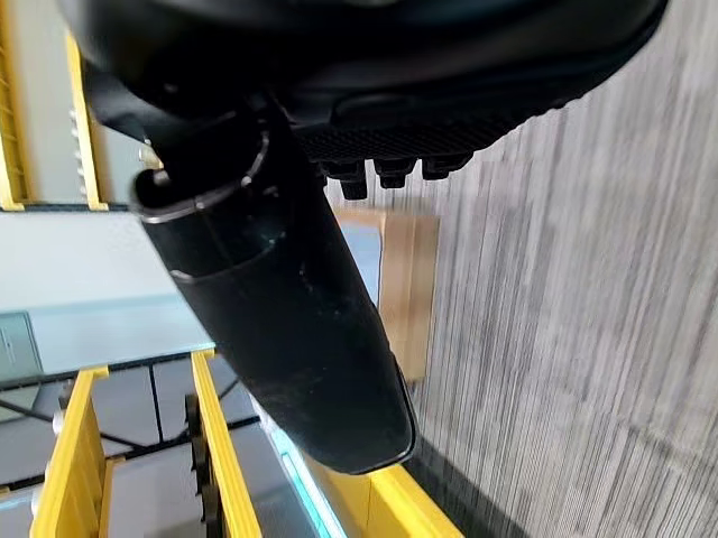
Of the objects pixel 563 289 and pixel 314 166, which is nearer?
pixel 314 166

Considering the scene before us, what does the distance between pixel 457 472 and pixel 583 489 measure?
356 mm

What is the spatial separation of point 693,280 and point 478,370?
46.4 centimetres

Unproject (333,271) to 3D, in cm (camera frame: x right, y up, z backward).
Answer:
(-0.5, 0.1, -6.4)

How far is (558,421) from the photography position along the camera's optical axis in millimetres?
688

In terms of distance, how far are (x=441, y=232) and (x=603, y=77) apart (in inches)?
34.93

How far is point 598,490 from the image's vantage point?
63.1 cm

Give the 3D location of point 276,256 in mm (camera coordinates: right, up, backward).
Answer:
(-14, 4, -57)

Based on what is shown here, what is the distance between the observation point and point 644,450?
55.9cm

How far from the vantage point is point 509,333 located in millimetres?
764

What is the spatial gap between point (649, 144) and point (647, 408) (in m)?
0.418

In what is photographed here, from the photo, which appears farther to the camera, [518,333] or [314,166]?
[518,333]

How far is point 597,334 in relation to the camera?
60.7 cm

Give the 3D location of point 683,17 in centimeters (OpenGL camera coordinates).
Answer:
(45.3, 36.4, -46.0)

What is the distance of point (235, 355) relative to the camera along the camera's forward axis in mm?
65

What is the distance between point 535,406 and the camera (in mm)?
726

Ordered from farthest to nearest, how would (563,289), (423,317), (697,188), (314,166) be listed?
(423,317)
(563,289)
(697,188)
(314,166)

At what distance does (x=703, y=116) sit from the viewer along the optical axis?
458 millimetres

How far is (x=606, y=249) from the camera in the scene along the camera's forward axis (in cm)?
58.1

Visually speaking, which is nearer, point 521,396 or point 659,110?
point 659,110

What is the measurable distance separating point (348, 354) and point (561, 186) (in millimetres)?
708

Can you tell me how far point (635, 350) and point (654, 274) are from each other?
129 mm

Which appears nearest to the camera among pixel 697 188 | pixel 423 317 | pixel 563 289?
pixel 697 188
